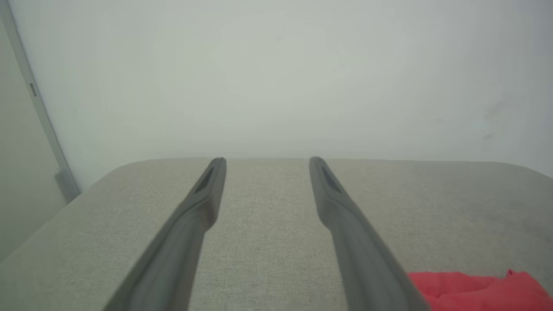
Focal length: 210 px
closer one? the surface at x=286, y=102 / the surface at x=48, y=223 the surface at x=48, y=223
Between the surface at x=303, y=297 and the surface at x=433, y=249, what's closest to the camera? the surface at x=303, y=297
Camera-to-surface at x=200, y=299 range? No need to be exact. 22 cm
